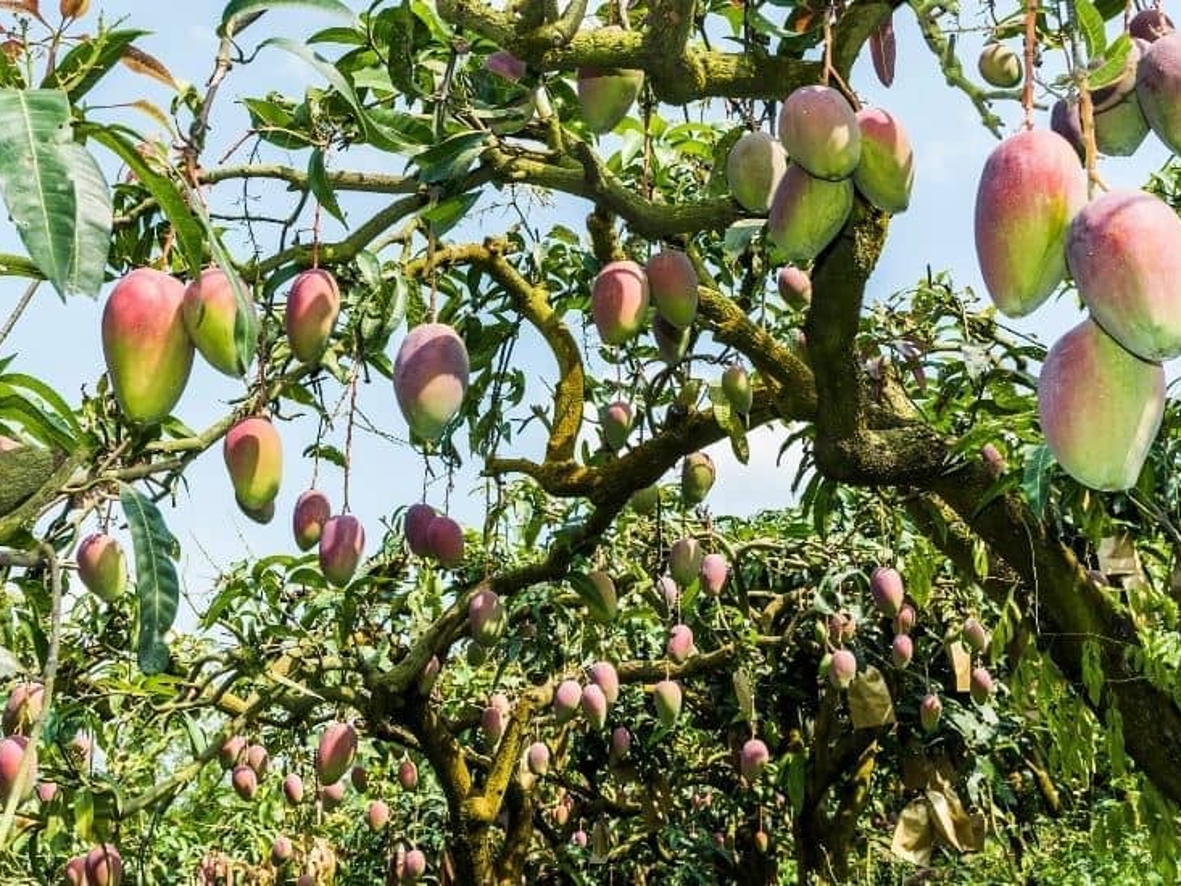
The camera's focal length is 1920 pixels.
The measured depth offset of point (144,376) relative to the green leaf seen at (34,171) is 354 millimeters.
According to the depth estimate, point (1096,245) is 1046 millimeters from the camera.
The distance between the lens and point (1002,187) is 1104 millimeters.
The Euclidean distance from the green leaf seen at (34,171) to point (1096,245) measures 584 millimeters.
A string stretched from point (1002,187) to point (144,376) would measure 642 millimeters.
